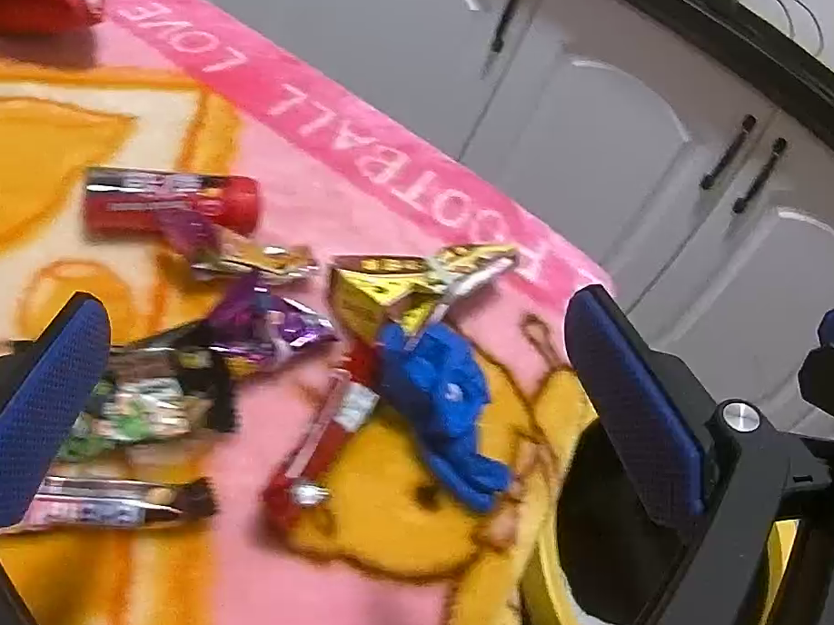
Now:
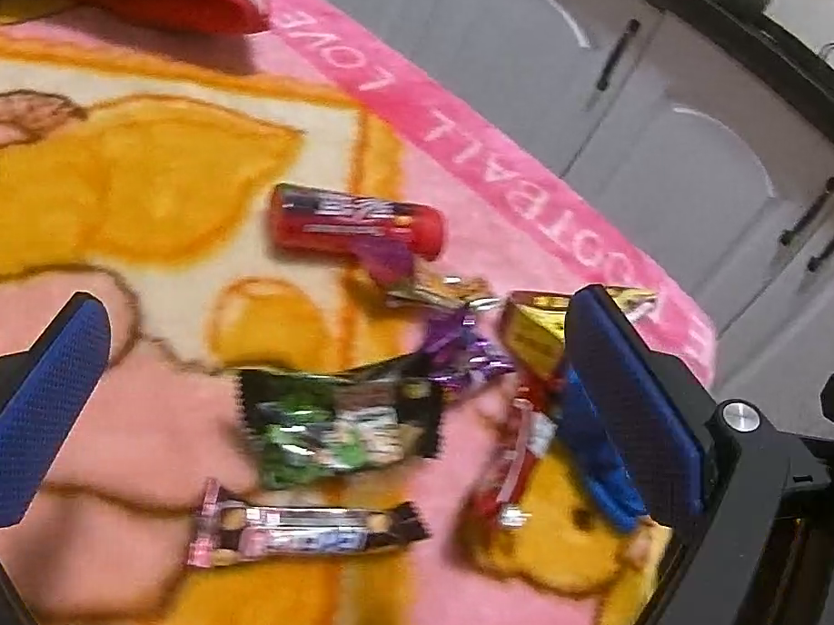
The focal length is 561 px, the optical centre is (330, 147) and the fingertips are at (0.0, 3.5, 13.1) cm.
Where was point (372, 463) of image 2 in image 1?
[155, 436]
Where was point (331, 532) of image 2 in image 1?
[108, 504]
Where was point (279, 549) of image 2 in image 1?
[59, 518]
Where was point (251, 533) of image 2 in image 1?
[35, 502]
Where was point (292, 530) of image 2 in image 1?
[70, 500]
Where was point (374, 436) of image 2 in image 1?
[158, 408]
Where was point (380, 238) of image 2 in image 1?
[185, 212]
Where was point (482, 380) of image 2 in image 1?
[290, 349]
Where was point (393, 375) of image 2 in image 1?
[164, 344]
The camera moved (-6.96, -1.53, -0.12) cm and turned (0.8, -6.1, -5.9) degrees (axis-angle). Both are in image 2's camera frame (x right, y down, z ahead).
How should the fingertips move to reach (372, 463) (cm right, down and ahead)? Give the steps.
Match in image 1: (155, 436)
Lens distortion: too large to triangulate
Depth ≈ 18.0 cm
Right of the camera ≈ 1.5 cm
Down from the camera ≈ 11.5 cm
Offset = (right, down, depth) − fingertips = (1.5, 11.5, 18.0) − (0.0, 3.5, 13.1) = (1.5, 8.0, 4.9) cm
Would the fingertips close on that exact spot? no
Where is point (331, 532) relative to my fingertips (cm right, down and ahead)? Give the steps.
Match in image 1: (108, 504)
Lens distortion: too large to triangulate
Depth ≈ 15.4 cm
Right of the camera ≈ 0.0 cm
Down from the camera ≈ 12.8 cm
Offset = (right, down, depth) − fingertips = (0.0, 12.8, 15.4) − (0.0, 3.5, 13.1) = (0.0, 9.3, 2.3) cm
Would the fingertips close on that exact spot? no
